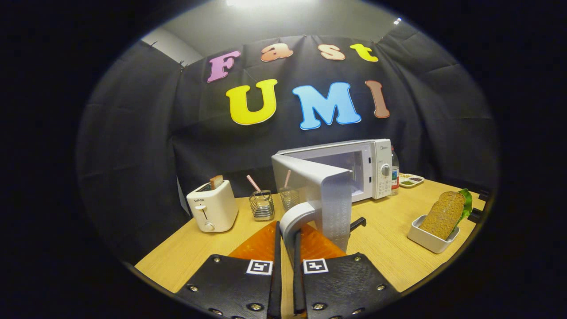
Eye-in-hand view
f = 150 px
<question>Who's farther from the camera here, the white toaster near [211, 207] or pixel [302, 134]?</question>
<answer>Pixel [302, 134].</answer>
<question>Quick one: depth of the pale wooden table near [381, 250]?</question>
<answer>About 23.1 cm.</answer>
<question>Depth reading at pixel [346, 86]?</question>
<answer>About 69.7 cm.</answer>
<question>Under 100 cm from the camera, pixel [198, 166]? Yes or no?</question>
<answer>Yes.</answer>
